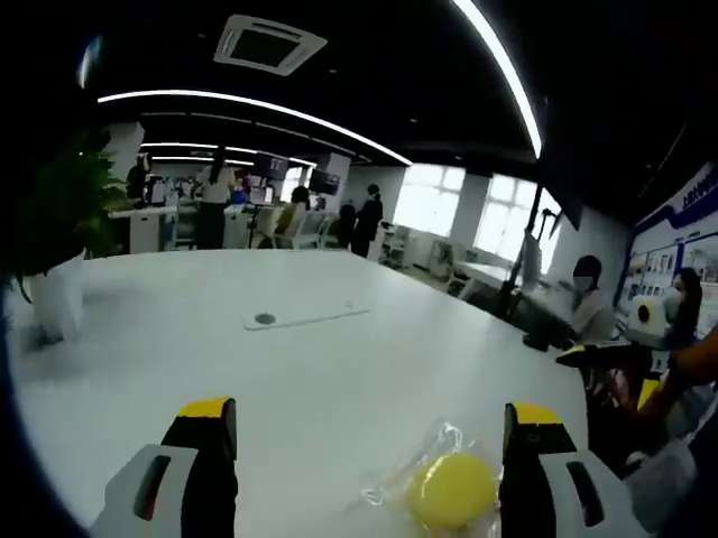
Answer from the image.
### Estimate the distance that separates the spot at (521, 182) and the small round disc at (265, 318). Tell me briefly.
Around 5.1 meters, point to point.

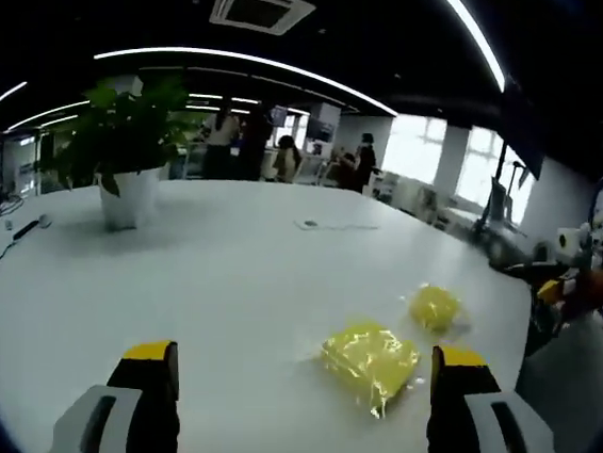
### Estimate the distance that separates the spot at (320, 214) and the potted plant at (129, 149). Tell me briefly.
Around 0.6 meters, point to point.

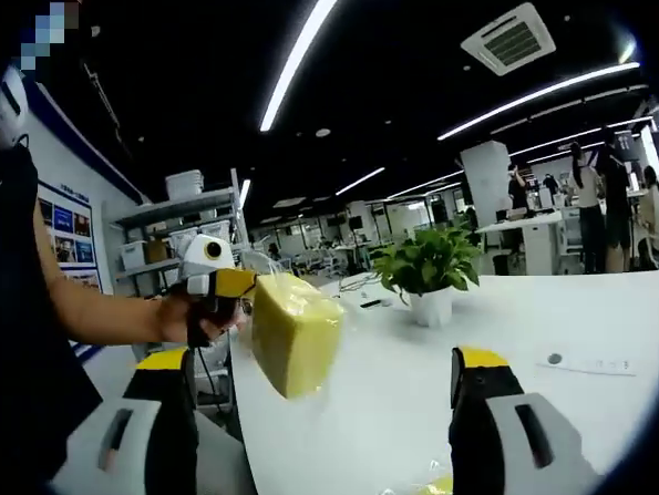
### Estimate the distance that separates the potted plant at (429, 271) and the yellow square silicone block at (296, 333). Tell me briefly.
Around 0.5 meters, point to point.

